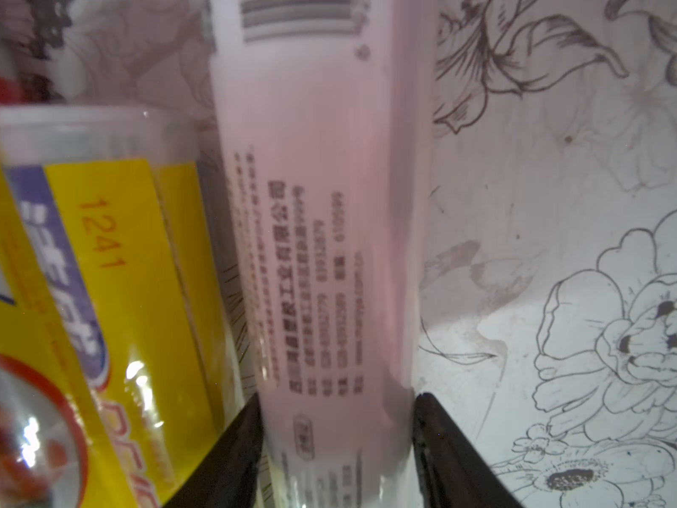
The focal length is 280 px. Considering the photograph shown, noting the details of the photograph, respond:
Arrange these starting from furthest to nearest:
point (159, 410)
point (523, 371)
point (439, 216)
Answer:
point (523, 371) > point (439, 216) > point (159, 410)

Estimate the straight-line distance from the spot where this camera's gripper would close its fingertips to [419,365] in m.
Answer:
0.040

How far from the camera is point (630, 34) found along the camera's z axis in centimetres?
8.1

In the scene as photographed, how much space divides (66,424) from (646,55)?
0.201m

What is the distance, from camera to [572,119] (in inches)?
3.50

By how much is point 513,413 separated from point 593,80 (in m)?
0.125

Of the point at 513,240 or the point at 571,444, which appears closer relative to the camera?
the point at 513,240

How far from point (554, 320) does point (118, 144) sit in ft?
0.493

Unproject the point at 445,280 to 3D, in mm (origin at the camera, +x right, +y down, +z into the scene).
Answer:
(41, 9, 107)

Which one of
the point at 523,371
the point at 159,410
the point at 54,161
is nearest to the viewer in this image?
the point at 54,161

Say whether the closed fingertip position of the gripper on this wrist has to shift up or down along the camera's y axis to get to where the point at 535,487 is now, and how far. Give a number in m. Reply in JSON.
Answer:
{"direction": "down", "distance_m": 0.061}

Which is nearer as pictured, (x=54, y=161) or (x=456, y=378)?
(x=54, y=161)

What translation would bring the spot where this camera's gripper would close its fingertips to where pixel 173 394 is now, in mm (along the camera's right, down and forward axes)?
(-47, -13, -17)

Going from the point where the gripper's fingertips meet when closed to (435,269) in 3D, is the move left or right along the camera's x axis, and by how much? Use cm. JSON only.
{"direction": "right", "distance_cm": 3.4}

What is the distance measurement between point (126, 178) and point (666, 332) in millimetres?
193

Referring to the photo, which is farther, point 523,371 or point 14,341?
point 523,371

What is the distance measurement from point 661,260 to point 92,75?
0.664 feet

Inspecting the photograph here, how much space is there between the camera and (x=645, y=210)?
0.098 meters

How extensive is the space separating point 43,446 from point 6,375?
2.3 cm

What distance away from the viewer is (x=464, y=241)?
102 mm

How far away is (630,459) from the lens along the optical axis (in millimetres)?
139

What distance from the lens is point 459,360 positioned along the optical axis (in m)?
0.120

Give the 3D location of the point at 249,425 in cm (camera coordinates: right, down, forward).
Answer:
(-2.6, 4.7, 8.5)

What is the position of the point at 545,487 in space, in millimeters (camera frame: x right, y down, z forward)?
(105, 110, 145)

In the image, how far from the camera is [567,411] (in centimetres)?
12.9

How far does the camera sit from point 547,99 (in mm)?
87

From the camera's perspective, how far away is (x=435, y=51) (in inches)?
3.24
